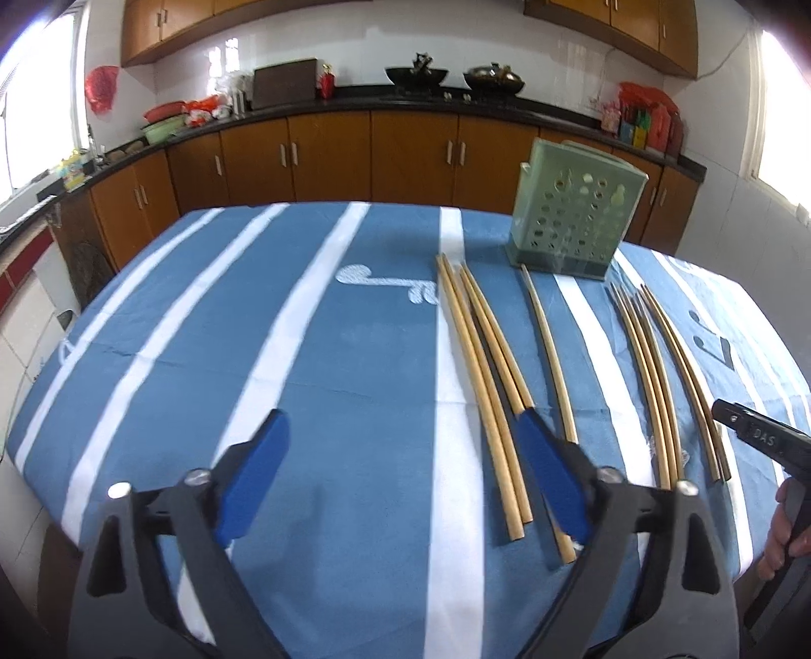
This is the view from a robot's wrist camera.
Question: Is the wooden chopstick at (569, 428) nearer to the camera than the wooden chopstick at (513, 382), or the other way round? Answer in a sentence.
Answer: Comparing the wooden chopstick at (513, 382) and the wooden chopstick at (569, 428), the smaller distance from the camera belongs to the wooden chopstick at (569, 428).

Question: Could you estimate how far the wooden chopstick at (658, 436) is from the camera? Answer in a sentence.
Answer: The camera is separated from the wooden chopstick at (658, 436) by 0.162 metres.

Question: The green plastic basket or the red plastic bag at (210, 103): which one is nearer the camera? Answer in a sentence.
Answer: The green plastic basket and the red plastic bag at (210, 103) differ in depth, and the closer of them is the green plastic basket.

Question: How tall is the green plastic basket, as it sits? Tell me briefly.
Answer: The green plastic basket stands 0.137 metres high.

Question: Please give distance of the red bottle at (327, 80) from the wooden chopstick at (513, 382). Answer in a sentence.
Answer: The distance from the red bottle at (327, 80) to the wooden chopstick at (513, 382) is 1.872 metres.

